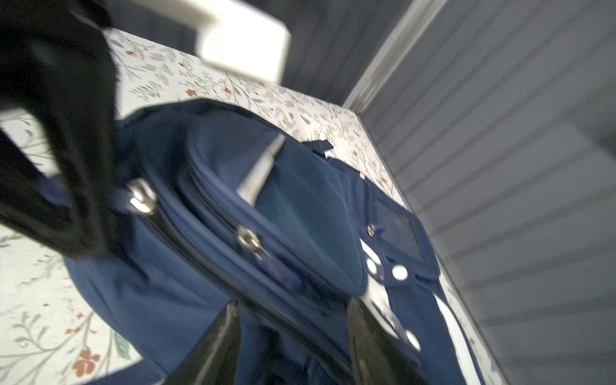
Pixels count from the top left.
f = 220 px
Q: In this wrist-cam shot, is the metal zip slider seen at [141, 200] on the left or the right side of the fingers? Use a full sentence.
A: The metal zip slider seen at [141, 200] is positioned to the gripper's left.
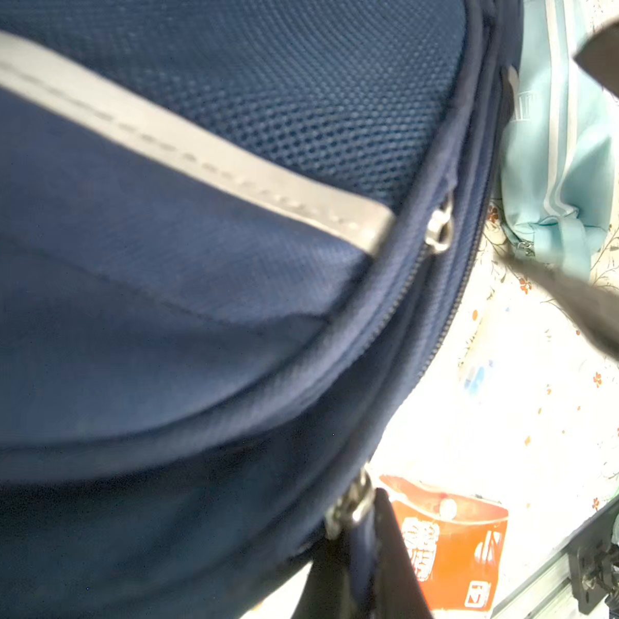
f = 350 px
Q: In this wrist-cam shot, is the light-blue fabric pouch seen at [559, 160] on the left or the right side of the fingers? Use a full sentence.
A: The light-blue fabric pouch seen at [559, 160] is positioned to the gripper's right.
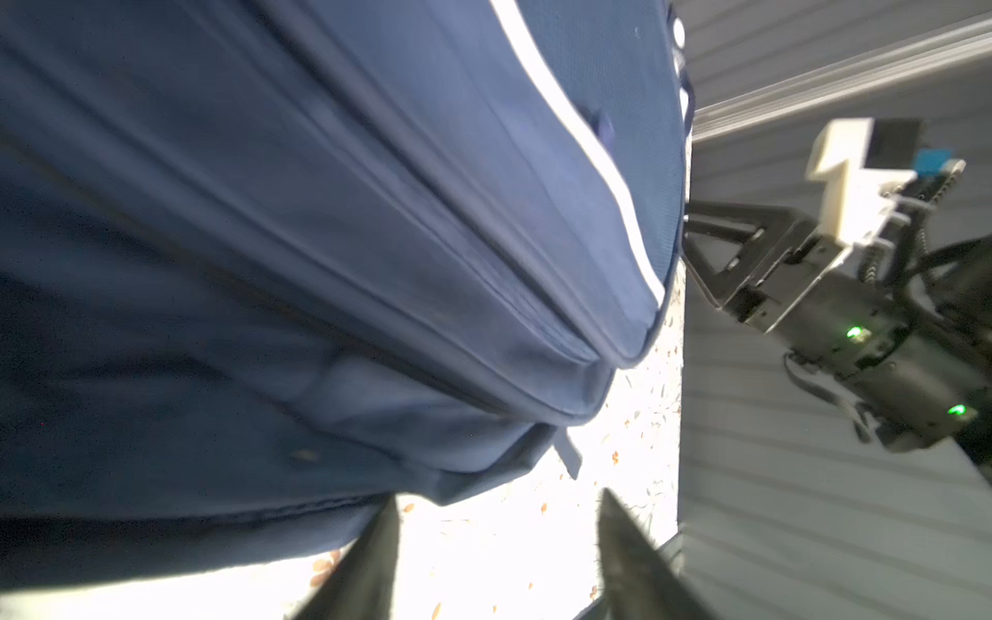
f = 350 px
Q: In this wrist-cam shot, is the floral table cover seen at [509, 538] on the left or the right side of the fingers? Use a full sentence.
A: The floral table cover seen at [509, 538] is positioned to the gripper's right.
